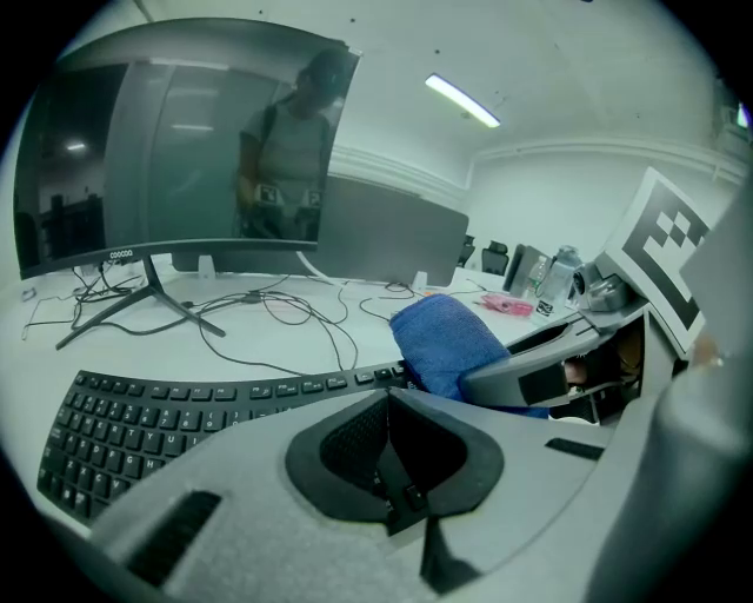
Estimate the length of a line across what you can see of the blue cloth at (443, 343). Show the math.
True size ≈ 6.8 cm
Edges: (413, 372), (474, 315)
Apparent size = √((474 − 413)² + (372 − 315)²) = 83 px
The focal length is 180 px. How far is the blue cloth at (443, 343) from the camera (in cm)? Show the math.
Depth = focal length × true size ÷ apparent size = 180 × 6.8 ÷ 83 = 14.7 cm
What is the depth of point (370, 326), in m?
0.288
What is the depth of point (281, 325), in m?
0.239
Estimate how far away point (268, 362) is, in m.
0.174
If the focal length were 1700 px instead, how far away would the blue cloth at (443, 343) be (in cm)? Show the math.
Depth = focal length × true size ÷ apparent size = 1700 × 6.8 ÷ 83 = 139.3 cm
